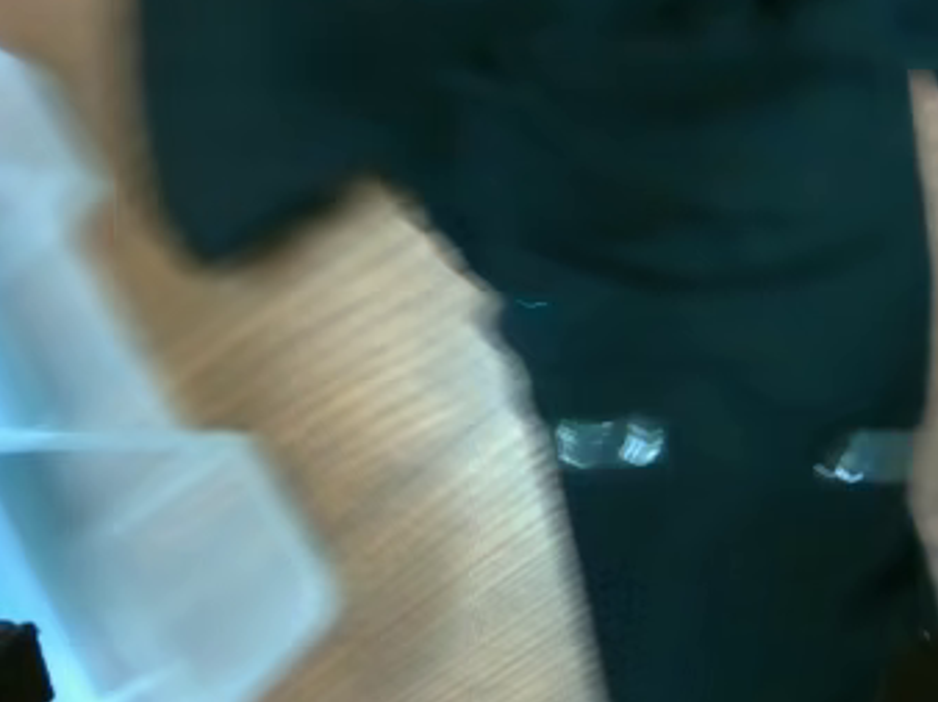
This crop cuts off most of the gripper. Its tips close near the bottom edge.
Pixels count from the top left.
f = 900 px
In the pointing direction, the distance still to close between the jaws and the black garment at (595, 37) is 6 inches.
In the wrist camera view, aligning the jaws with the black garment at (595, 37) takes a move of 1 inch to the right and 2 inches up.
